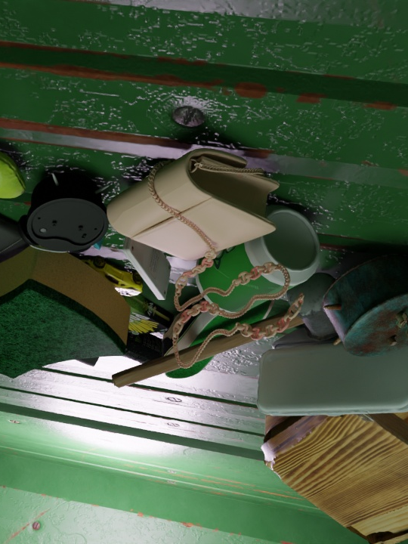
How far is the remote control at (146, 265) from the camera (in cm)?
85.1
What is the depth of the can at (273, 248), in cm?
76.1
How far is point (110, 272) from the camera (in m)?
0.94
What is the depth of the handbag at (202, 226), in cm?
66.8
